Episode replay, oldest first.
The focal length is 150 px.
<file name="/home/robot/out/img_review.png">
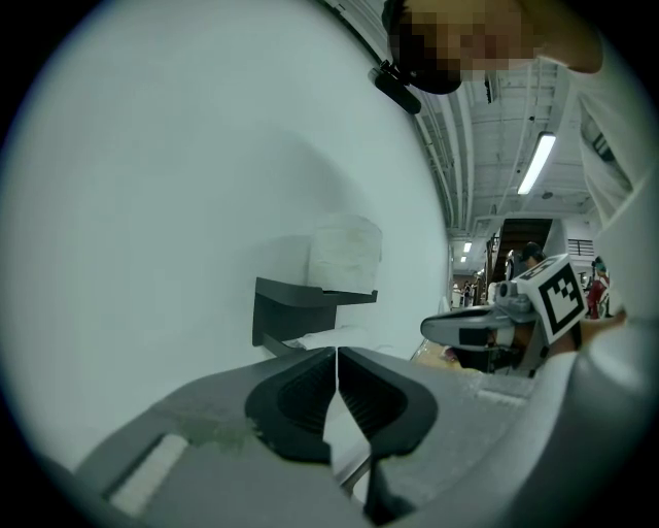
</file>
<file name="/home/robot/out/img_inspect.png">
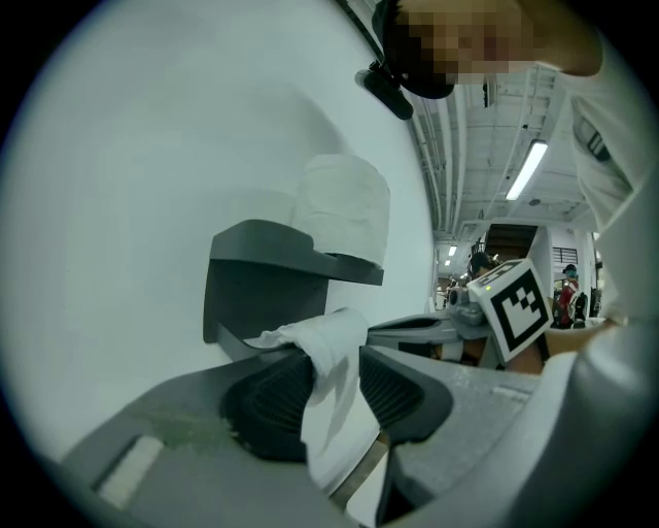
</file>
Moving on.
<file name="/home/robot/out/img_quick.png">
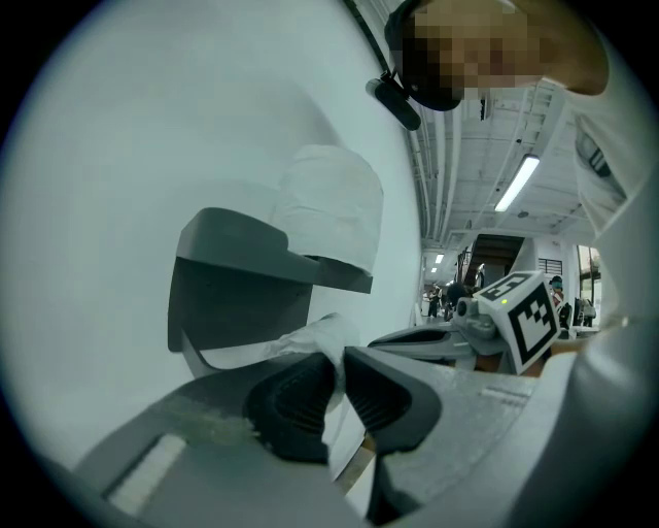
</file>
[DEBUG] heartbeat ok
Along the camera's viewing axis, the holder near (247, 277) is 142 mm out.
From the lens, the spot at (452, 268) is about 4277 mm away.
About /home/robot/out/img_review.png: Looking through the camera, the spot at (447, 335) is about 147 mm away.
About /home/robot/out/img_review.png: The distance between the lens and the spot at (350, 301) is 193 mm.
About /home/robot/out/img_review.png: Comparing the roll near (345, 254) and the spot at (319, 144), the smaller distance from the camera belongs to the roll near (345, 254).
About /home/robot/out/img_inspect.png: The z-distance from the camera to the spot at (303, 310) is 206 mm.
